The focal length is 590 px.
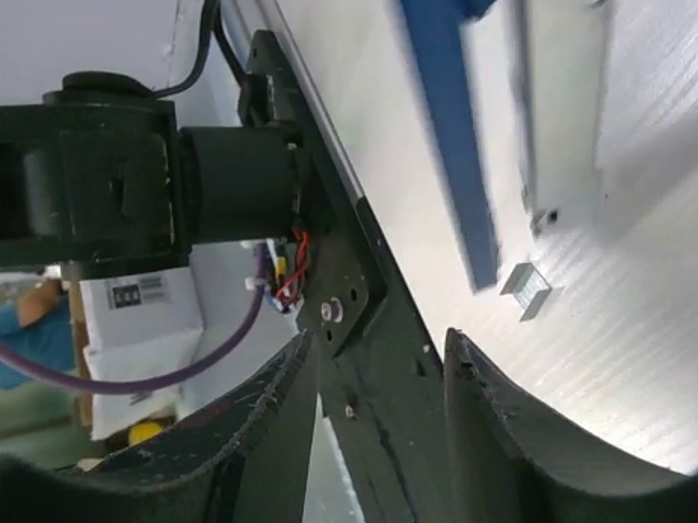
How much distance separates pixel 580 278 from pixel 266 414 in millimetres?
116

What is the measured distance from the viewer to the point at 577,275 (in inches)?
6.79

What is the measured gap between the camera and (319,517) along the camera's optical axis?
0.377 m

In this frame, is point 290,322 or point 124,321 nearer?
point 290,322

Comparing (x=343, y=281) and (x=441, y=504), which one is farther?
(x=343, y=281)

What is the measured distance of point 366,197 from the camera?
28.7 centimetres

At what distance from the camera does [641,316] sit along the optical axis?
0.154 meters

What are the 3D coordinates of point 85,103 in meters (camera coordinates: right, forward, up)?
(-0.114, 0.264, 0.068)

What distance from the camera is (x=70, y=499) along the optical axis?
1.55 inches

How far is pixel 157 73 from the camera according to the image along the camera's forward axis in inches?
25.06

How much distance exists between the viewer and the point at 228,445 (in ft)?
0.258

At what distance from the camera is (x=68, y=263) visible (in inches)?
10.68

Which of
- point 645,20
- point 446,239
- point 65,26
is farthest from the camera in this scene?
point 65,26

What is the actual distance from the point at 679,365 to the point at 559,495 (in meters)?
0.116

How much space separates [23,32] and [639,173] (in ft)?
1.907

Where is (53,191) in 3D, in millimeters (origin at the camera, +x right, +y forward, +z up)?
(-125, 260, 30)

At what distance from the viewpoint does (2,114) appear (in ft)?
0.838

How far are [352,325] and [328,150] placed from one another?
0.094m

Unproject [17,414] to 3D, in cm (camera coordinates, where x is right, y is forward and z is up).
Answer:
(-231.4, 429.2, -107.4)

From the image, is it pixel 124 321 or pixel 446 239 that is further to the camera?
pixel 124 321

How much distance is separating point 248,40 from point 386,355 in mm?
253

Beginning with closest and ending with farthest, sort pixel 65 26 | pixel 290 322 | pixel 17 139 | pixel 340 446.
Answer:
pixel 17 139 → pixel 340 446 → pixel 290 322 → pixel 65 26
